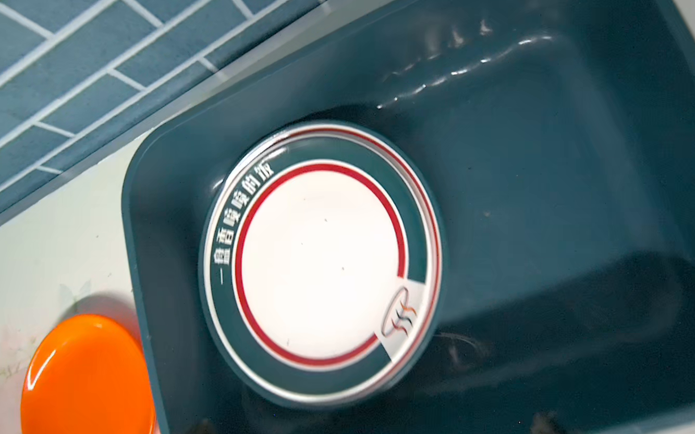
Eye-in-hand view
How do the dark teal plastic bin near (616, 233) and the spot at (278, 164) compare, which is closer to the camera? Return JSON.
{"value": "dark teal plastic bin near (616, 233)"}
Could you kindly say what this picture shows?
The picture shows a round white, red and dark green item inside a dark teal bin, with a glossy orange object beside the bin.
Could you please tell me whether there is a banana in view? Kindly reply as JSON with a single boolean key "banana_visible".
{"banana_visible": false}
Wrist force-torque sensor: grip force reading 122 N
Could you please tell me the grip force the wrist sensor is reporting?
It reads 122 N.
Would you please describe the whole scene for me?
A dark teal plastic bin sits on a light-coloured surface, and inside it is a round item with a white centre, a red ring and a dark green border bearing Chinese characters and a steaming-bowl design. A glossy orange rounded object lies outside the bin at the lower left. Blue-grey tile-patterned material with white lines fills the upper left corner.
